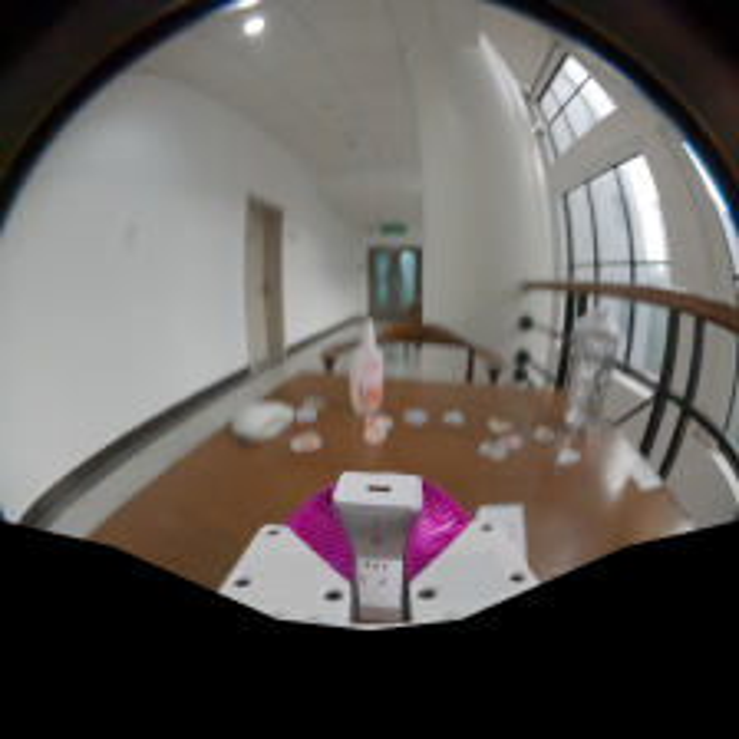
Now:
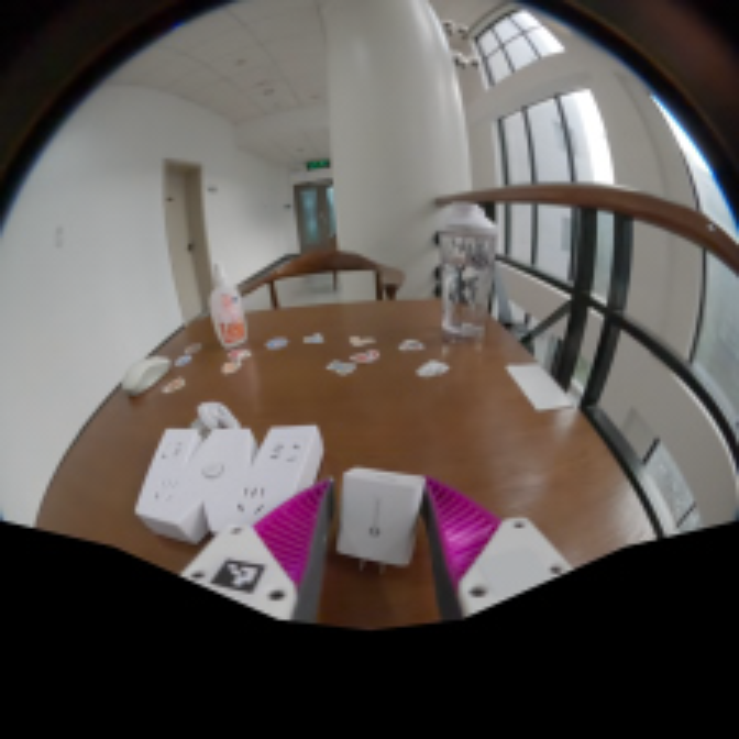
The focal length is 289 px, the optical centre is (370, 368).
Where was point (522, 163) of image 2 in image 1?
[586, 241]
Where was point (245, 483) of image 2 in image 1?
[478, 562]
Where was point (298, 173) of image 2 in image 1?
[374, 235]
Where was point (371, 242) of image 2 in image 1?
[459, 319]
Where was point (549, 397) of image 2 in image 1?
[648, 478]
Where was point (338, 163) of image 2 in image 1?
[432, 234]
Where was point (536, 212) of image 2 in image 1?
hidden
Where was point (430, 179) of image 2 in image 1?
[519, 262]
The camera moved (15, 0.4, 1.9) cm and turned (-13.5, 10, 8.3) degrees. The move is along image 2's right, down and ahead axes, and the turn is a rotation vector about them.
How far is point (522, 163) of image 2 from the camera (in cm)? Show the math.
In image 1: (586, 241)
Lens distortion: too large to triangulate
Depth by eye ≈ 404.4 cm
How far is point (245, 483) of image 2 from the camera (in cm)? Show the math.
In image 1: (478, 562)
Lens distortion: too large to triangulate
Depth by eye ≈ 18.0 cm
